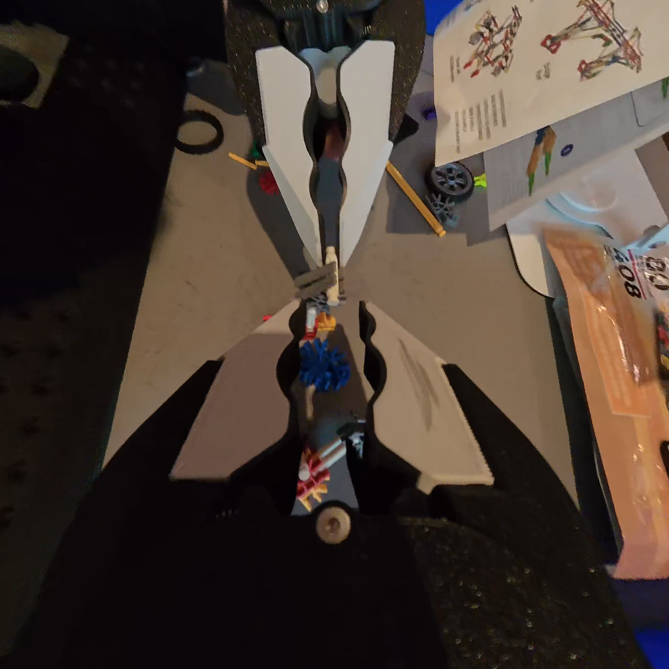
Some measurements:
**Let me know the depth of pixel (363, 412). (in centimetres)**
20.3 cm.

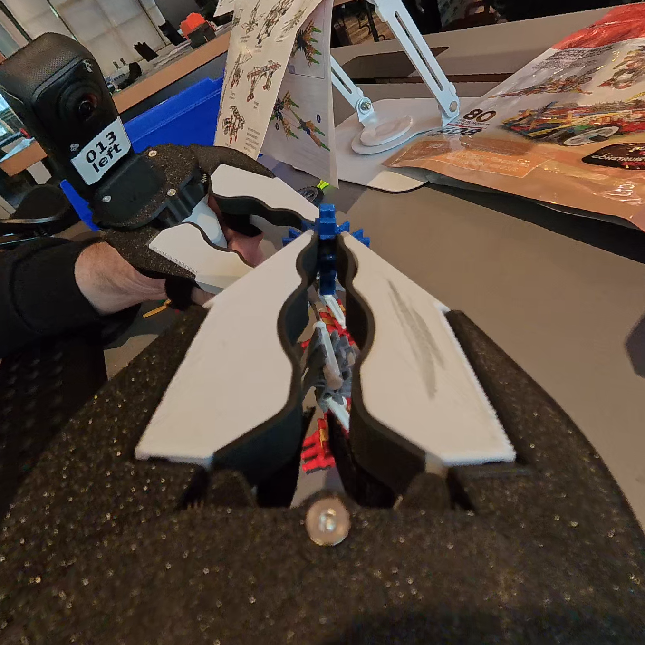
**Let me know the depth of pixel (31, 43). (in centimetres)**
16.9 cm.

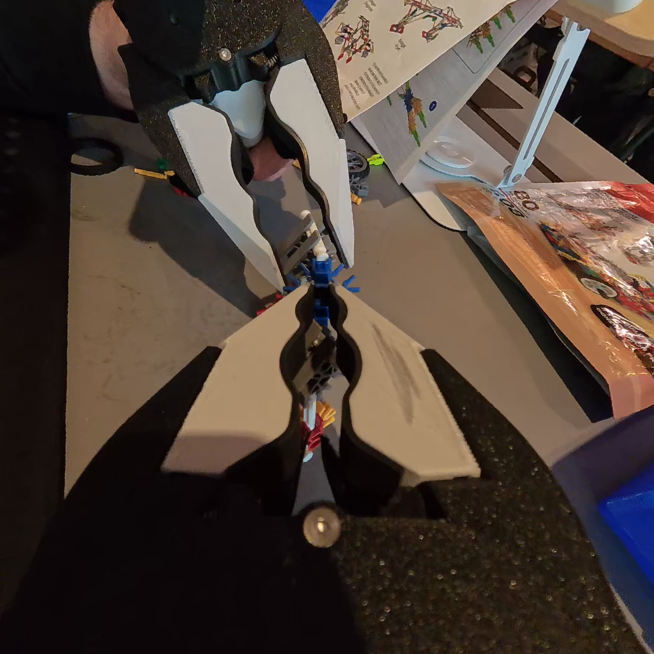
**Let me know the depth of pixel (146, 163). (in centimetres)**
27.9 cm.

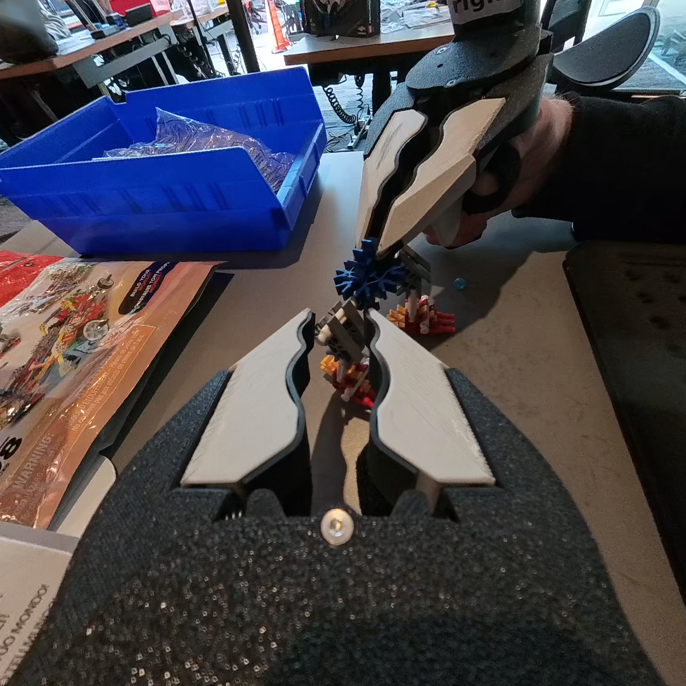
**Let me know the depth of pixel (38, 583). (in centimetres)**
7.2 cm.

